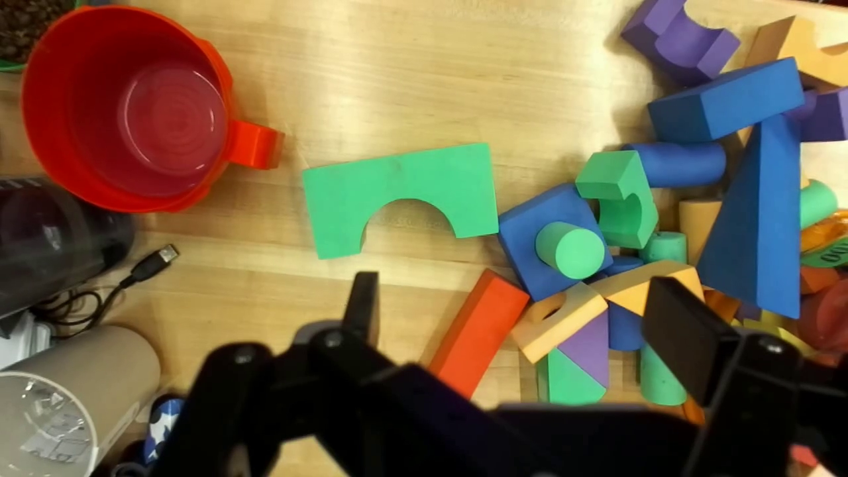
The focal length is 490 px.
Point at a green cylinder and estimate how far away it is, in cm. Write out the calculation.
Position in the image: (572, 252)
Opposite edges: (540, 230), (600, 266)
Apparent size = sqrt((600 - 540)^2 + (266 - 230)^2) = 70 px
Real size: about 5.6 cm
Depth = focal length * real size / apparent size = 490 * 5.6 / 70 = 39.2 cm
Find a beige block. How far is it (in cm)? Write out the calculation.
Position in the image: (563, 324)
Opposite edges: (517, 346), (595, 288)
Apparent size = sqrt((595 - 517)^2 + (346 - 288)^2) = 97 px
Real size: about 7.7 cm
Depth = focal length * real size / apparent size = 490 * 7.7 / 97 = 38.9 cm
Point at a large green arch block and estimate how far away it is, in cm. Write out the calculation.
Position in the image: (404, 178)
Opposite edges: (308, 215), (494, 187)
Apparent size = sqrt((494 - 308)^2 + (215 - 187)^2) = 188 px
Real size: about 15.3 cm
Depth = focal length * real size / apparent size = 490 * 15.3 / 188 = 39.9 cm
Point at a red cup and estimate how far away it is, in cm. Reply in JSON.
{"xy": [172, 118], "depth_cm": 40.5}
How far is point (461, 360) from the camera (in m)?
0.42
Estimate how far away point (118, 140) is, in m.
0.40
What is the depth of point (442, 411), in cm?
8.4
